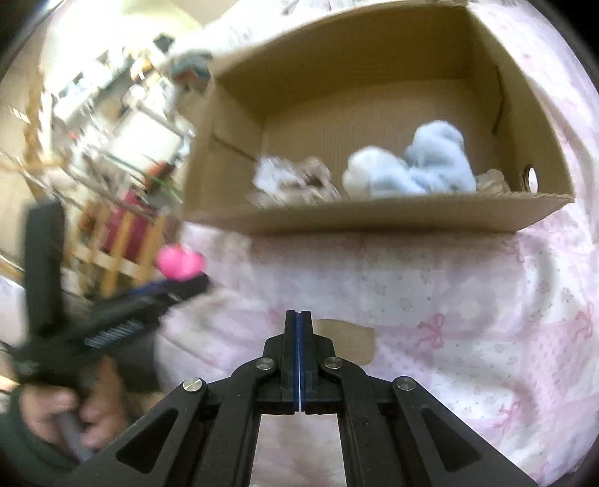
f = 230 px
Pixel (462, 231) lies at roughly 13.4 centimetres from the camera.
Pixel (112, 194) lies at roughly 101.6 centimetres from the camera.
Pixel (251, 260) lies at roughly 23.3 centimetres from the camera.
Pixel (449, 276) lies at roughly 13.0 centimetres from the camera.
